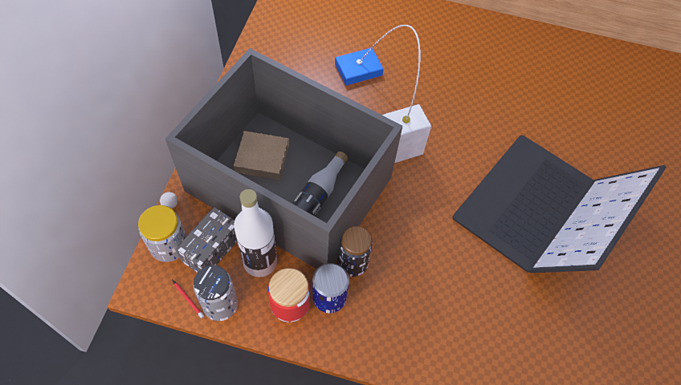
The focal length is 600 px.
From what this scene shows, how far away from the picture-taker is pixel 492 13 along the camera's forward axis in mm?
1781

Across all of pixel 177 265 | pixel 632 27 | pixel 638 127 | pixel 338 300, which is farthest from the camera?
pixel 632 27

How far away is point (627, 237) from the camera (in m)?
1.433

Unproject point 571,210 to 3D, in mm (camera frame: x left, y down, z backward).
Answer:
(-553, 43, -1448)

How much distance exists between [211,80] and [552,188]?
1.371 meters

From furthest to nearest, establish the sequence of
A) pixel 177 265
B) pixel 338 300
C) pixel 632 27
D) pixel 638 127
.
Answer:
pixel 632 27 > pixel 638 127 > pixel 177 265 > pixel 338 300

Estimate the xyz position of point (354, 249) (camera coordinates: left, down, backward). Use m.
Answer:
(-0.029, 0.116, -1.244)

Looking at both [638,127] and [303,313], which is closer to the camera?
[303,313]

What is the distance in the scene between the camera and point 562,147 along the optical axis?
1554 mm

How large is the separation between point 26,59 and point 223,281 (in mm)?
607

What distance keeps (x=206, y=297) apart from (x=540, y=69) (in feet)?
3.624

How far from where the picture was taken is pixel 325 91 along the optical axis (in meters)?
1.330

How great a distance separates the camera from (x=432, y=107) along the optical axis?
62.92 inches

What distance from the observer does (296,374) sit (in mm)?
1840

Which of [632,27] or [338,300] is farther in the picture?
[632,27]

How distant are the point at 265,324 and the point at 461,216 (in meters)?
0.517

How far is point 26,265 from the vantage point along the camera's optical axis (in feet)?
4.641

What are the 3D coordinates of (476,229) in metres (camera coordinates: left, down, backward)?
(-0.318, 0.087, -1.412)

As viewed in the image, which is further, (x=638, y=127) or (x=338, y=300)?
(x=638, y=127)

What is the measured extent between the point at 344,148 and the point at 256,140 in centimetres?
21.6

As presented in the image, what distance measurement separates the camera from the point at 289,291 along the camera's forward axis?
1.216 m

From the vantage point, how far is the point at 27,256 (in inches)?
55.58

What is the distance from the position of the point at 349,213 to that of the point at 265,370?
0.813 metres
